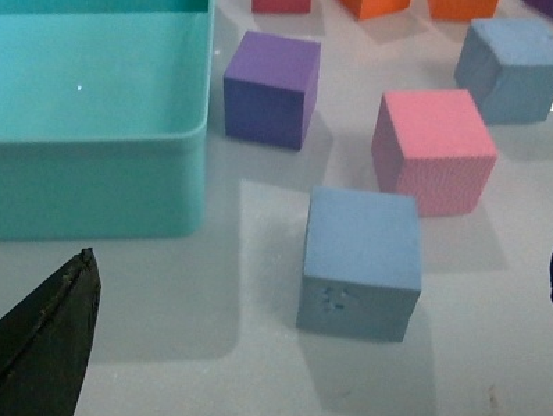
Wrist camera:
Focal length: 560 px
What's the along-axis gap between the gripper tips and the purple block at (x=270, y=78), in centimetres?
Around 27.2 centimetres to go.
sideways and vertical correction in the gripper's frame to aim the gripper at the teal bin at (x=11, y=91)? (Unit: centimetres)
It's 21.8 centimetres to the left and 13.7 centimetres down in the gripper's frame.
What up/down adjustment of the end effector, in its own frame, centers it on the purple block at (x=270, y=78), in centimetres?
Move 9.3 centimetres down.
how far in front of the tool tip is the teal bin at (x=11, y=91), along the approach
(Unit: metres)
Roughly 0.343 metres.
